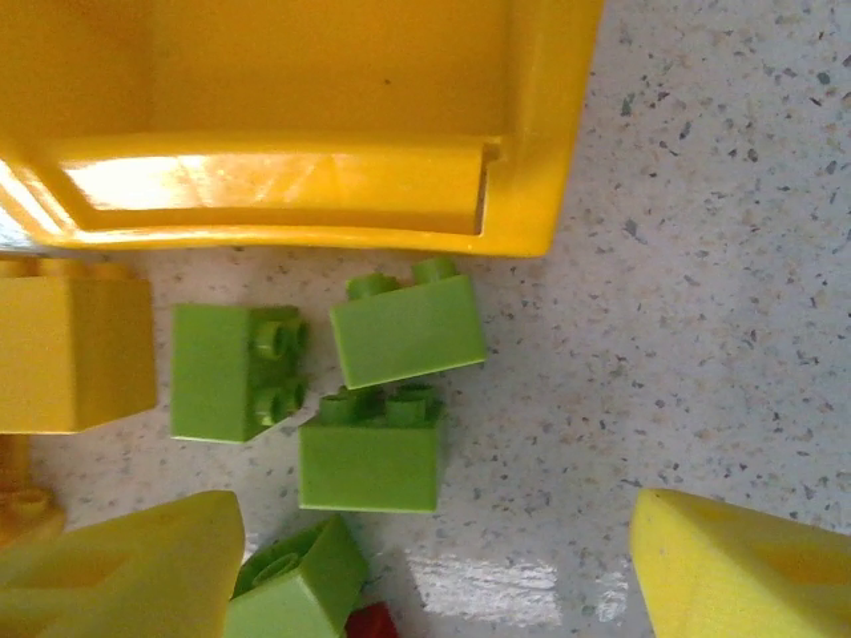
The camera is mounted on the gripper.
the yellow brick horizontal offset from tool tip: Left by 3.4 inches.
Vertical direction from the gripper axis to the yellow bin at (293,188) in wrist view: Up.
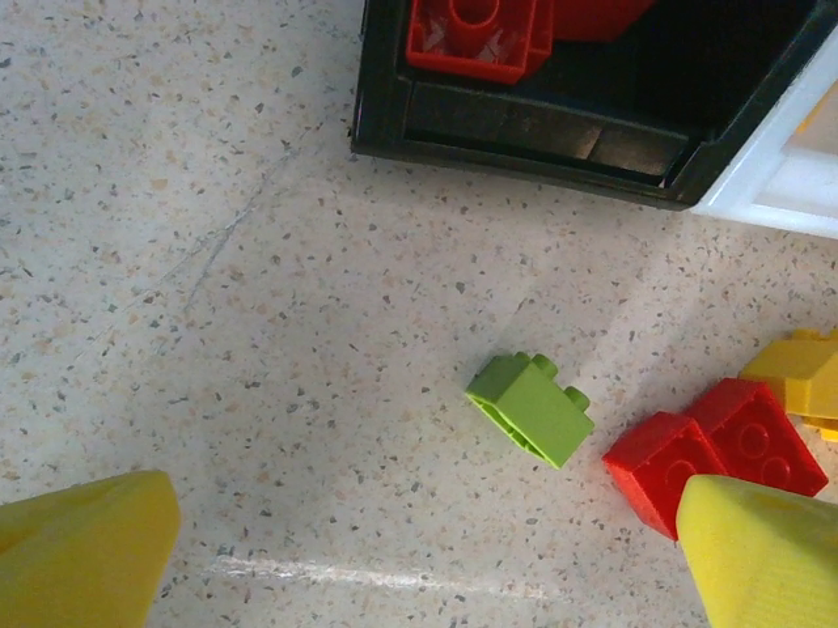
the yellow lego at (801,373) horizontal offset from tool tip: Right by 5.5 inches.
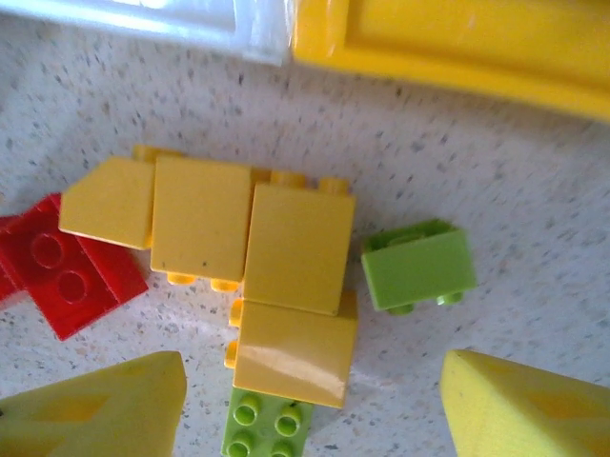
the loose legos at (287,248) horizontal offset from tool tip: Left by 0.3 inches.
